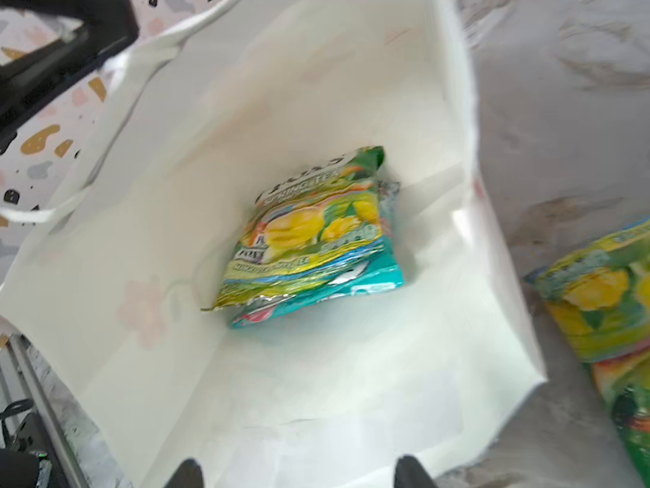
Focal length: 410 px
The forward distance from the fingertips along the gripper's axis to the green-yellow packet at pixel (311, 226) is 0.20 m.
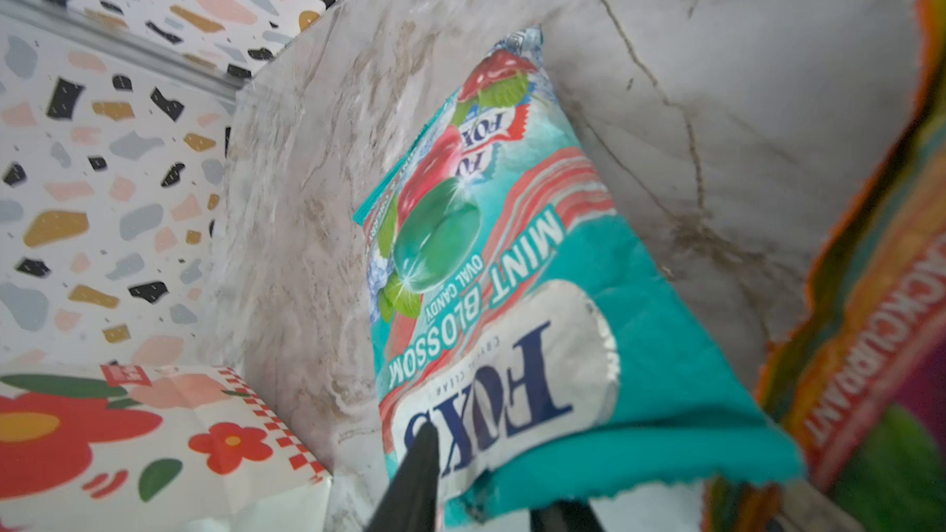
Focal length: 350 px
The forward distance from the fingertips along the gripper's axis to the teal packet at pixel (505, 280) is 0.02 m.
